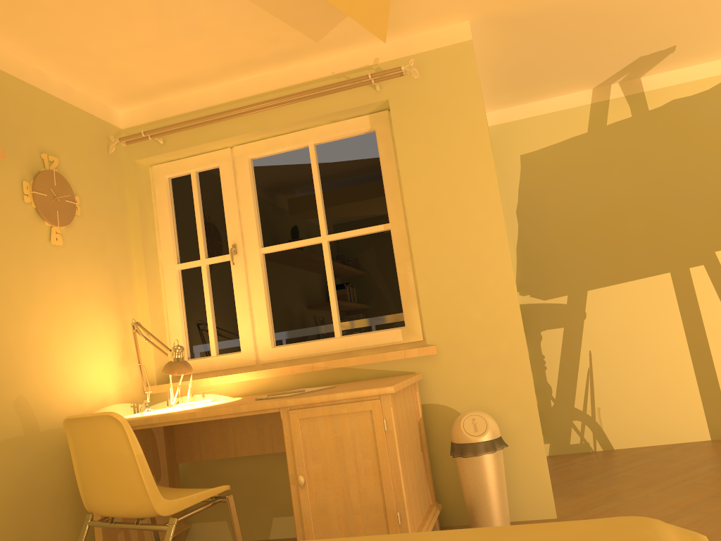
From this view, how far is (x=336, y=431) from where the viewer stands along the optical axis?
240 cm

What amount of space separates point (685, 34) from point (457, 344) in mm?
2336

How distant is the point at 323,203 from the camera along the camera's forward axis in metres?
3.38

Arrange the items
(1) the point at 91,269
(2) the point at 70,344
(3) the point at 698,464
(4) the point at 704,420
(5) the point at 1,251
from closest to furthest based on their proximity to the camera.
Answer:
(5) the point at 1,251 → (2) the point at 70,344 → (1) the point at 91,269 → (3) the point at 698,464 → (4) the point at 704,420

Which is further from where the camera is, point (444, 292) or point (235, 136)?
point (235, 136)

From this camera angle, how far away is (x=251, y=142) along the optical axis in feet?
11.5

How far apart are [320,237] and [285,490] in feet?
4.29

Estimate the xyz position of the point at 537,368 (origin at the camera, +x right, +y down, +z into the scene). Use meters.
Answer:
(1.20, 0.66, 4.21)

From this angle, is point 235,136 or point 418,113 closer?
point 418,113

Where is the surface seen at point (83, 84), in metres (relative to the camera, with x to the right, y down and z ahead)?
(-1.41, -0.95, 3.19)

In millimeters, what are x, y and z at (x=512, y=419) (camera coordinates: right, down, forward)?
(705, 689, 2889)

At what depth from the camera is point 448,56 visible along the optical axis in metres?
3.12

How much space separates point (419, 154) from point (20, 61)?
6.27ft

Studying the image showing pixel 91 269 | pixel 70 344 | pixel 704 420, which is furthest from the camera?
pixel 704 420

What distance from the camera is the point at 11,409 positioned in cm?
248

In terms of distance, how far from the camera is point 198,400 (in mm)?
3139

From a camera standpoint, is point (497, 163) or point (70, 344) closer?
point (70, 344)

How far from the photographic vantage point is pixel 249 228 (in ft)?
11.3

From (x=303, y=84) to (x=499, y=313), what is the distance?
156 cm

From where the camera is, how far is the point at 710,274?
4.00 m

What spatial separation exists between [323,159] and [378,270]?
2.24 ft

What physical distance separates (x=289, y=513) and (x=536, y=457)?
1.24 m

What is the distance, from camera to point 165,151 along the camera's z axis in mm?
3483
